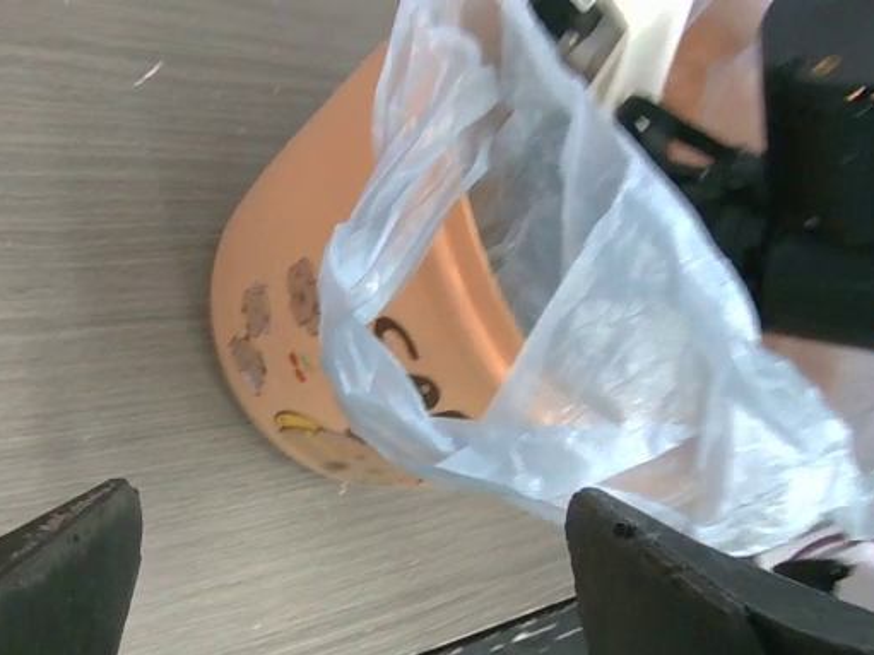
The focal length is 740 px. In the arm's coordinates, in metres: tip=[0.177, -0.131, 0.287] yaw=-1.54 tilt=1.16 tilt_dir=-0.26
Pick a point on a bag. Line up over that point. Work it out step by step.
Bag: pixel (654, 409)
Where the gripper would land: (65, 542)
Gap right in the picture ≈ 0.063 m
Gap up in the picture ≈ 0.022 m
Picture right, in the arm's axes = (cos(yaw), sin(yaw)) = (cos(-1.54), sin(-1.54)) = (0.031, -1.000)
Picture up, in the arm's axes = (-sin(yaw), cos(yaw)) = (1.000, 0.031)
Move = gap right × picture right + gap up × picture up = 0.063 × (0.031, -1.000) + 0.022 × (1.000, 0.031) = (0.024, -0.062) m
Goal = tip + move = (0.177, -0.131) + (0.024, -0.062) = (0.201, -0.193) m
Distance to move = √(0.024² + (-0.062)²) = 0.066 m
Lined up to begin with (within 0.02 m)? 0.066 ≥ 0.02, so no
